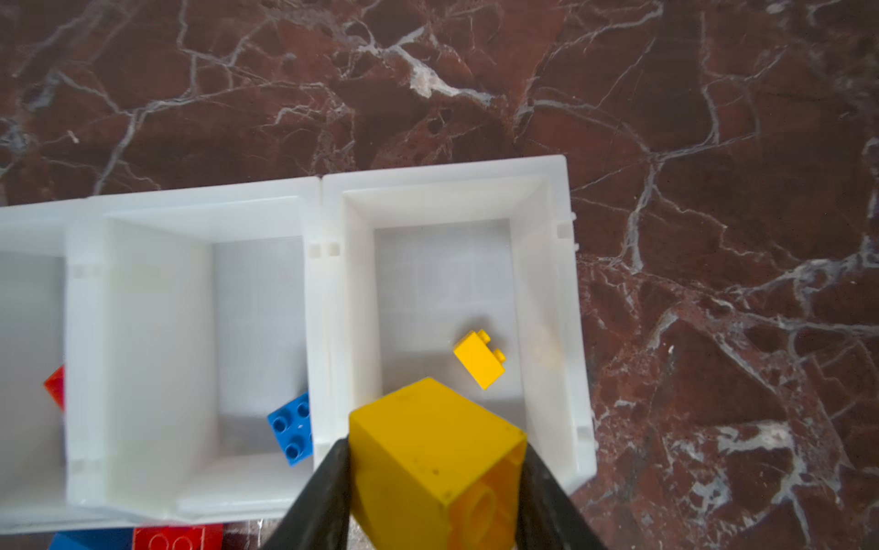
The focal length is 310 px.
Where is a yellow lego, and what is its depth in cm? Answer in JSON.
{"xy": [437, 455], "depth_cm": 6.6}
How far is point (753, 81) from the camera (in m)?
0.228
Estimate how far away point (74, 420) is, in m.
0.150
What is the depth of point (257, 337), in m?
0.225
